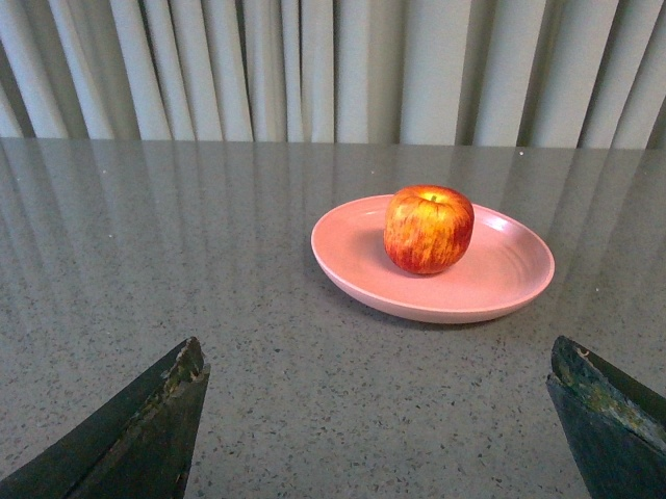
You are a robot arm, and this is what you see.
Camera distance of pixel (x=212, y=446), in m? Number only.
0.208

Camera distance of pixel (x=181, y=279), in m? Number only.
0.343

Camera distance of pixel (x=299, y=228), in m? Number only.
0.429

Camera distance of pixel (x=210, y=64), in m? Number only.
0.659

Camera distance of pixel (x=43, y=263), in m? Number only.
0.361

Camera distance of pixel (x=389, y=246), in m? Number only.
0.331

